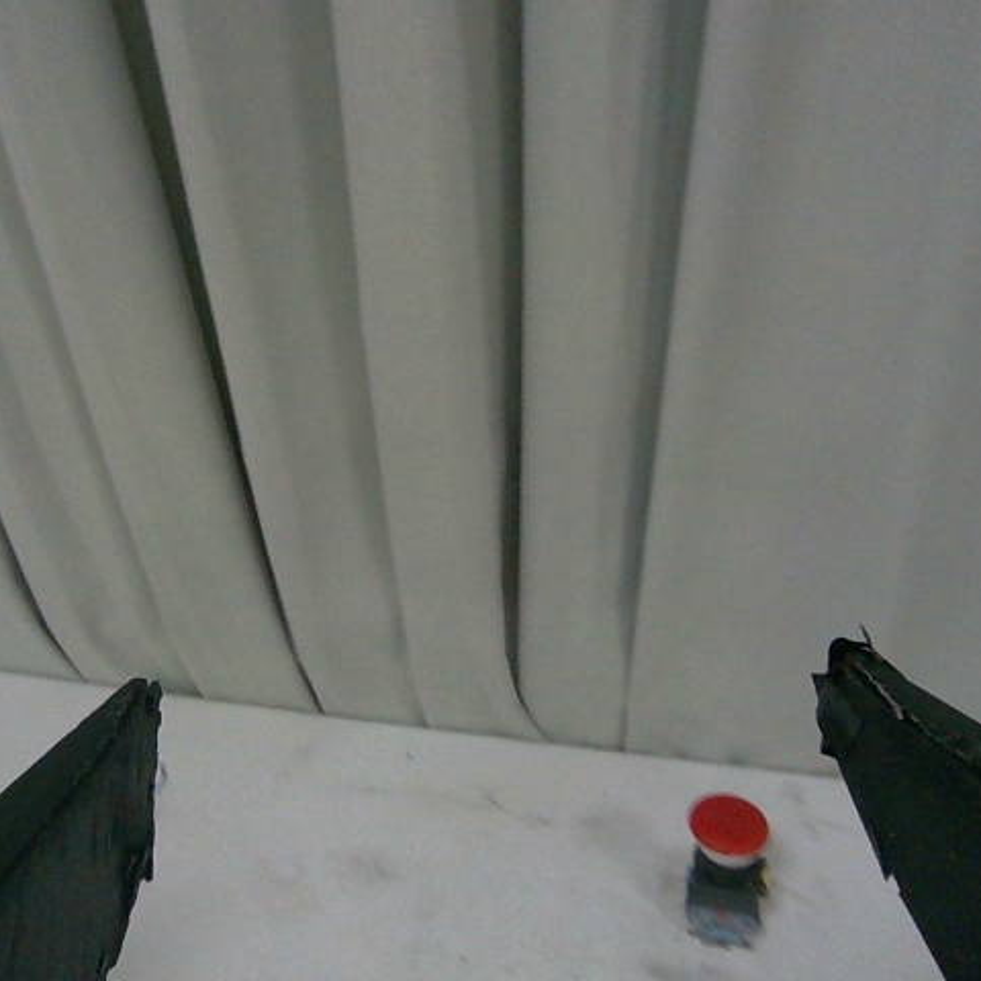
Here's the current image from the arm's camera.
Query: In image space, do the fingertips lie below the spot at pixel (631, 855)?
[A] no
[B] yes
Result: A
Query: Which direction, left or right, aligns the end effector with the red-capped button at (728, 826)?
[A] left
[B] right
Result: B
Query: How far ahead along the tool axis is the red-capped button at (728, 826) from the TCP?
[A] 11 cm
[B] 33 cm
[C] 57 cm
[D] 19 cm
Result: D
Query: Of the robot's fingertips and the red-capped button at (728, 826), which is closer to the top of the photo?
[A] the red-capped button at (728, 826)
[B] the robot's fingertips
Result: B
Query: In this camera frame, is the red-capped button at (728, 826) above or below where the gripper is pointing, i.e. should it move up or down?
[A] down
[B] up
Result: A
